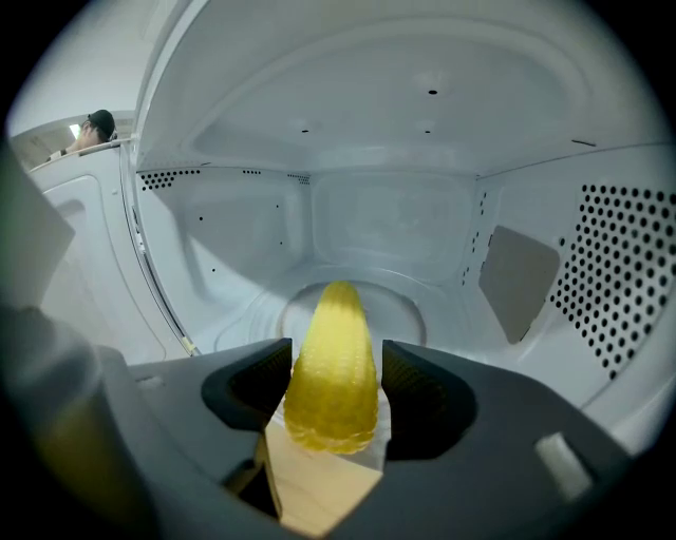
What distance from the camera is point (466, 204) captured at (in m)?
0.181

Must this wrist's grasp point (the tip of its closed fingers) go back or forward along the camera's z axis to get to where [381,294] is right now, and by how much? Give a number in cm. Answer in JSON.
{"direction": "forward", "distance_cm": 12.0}

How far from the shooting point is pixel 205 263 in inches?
6.17

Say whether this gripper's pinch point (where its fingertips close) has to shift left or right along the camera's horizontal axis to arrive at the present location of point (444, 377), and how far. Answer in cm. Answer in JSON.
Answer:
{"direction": "right", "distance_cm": 4.6}

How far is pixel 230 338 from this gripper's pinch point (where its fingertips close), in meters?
0.125

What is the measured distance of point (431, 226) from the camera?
219mm

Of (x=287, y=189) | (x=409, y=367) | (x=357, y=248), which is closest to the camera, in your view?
(x=409, y=367)

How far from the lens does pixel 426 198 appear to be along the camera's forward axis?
208mm

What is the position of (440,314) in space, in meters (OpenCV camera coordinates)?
(0.132, 0.062, 0.179)

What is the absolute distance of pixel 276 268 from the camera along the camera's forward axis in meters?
0.262

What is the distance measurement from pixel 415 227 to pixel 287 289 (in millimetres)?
222

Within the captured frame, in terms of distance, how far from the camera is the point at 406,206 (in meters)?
0.227

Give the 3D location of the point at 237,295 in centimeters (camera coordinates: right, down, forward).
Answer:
(-13.8, 4.0, 19.5)

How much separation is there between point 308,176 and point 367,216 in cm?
13.0

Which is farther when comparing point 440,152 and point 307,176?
point 307,176

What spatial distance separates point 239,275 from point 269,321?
0.267 ft

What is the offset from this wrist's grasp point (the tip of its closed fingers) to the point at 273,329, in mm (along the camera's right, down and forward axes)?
(-69, 20, 64)

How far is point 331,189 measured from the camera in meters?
0.269

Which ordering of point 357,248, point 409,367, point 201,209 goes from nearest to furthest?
1. point 409,367
2. point 201,209
3. point 357,248

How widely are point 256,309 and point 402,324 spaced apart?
187mm

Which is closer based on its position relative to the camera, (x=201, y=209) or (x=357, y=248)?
(x=201, y=209)

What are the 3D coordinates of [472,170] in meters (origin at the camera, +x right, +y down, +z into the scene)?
(0.172, -0.124, 0.149)

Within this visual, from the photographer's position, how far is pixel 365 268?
288 mm

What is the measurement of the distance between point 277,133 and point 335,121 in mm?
57

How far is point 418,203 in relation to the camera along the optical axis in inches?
8.49

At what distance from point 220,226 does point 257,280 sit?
0.096 meters

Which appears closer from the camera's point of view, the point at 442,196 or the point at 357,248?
the point at 442,196
